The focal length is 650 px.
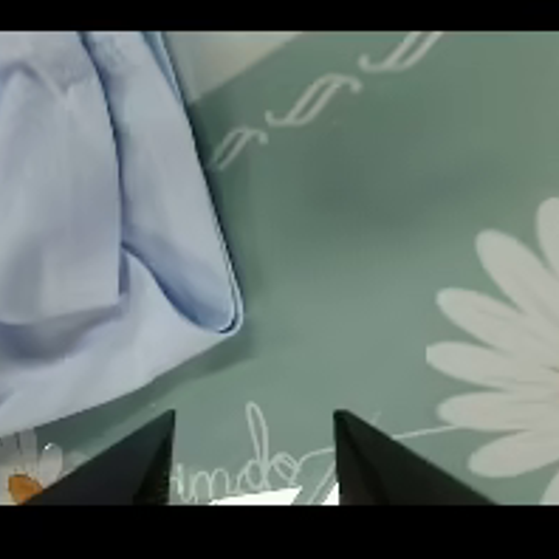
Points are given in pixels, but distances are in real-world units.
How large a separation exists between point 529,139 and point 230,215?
0.11 metres

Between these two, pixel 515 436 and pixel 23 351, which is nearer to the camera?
pixel 515 436

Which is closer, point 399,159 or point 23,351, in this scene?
point 399,159

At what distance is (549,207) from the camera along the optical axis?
0.640ft

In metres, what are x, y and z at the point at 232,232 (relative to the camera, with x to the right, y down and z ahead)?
(-0.018, -0.018, 0.246)

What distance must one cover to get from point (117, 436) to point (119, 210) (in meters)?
0.12

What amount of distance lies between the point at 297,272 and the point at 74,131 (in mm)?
107

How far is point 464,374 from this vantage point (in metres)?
0.23

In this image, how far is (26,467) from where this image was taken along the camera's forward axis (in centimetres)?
36.6

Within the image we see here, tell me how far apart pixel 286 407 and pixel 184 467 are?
0.240 ft

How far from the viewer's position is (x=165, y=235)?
25.9 centimetres

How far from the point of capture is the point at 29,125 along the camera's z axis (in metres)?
0.27

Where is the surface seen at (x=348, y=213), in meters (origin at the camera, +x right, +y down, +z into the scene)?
(0.024, -0.023, 0.223)

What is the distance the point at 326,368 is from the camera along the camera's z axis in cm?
25.0

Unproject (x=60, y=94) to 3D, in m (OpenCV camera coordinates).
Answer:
(-0.086, -0.073, 0.255)

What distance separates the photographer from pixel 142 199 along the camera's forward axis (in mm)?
257

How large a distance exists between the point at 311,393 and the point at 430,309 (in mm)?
62

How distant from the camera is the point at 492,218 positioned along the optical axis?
204 mm

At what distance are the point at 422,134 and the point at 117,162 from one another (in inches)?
4.73

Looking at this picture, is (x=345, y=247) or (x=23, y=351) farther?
(x=23, y=351)

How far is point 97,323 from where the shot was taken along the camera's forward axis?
0.968ft
